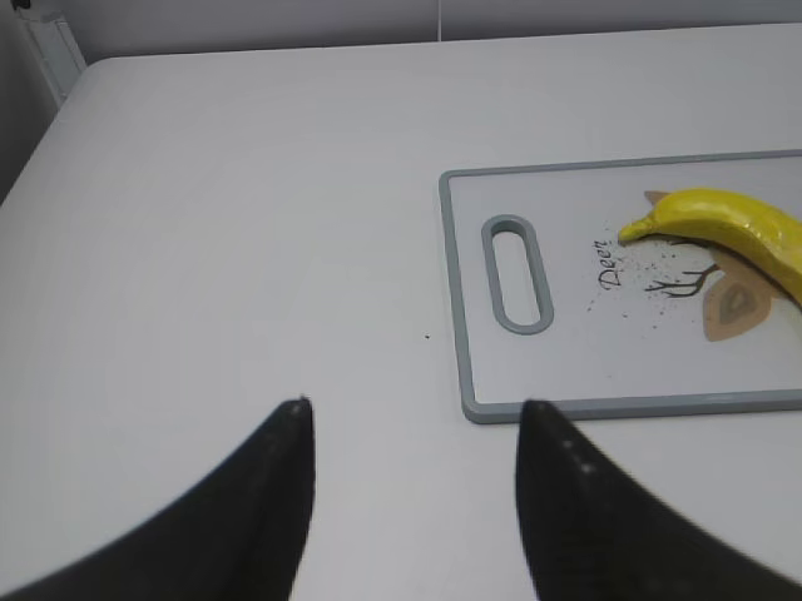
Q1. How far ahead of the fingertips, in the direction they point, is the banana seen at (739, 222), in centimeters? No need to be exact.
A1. approximately 31 cm

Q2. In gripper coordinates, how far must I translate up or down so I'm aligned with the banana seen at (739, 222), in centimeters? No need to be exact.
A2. down 4 cm

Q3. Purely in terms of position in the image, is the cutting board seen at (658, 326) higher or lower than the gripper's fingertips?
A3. higher

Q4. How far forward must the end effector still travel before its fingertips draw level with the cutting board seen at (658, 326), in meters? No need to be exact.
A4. approximately 0.27 m

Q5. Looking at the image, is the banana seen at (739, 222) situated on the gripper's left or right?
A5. right

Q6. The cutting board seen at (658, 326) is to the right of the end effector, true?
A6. yes

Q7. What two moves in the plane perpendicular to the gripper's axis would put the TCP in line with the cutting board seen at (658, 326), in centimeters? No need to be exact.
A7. right 16 cm; down 10 cm

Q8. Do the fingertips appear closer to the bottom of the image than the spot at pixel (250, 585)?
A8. no

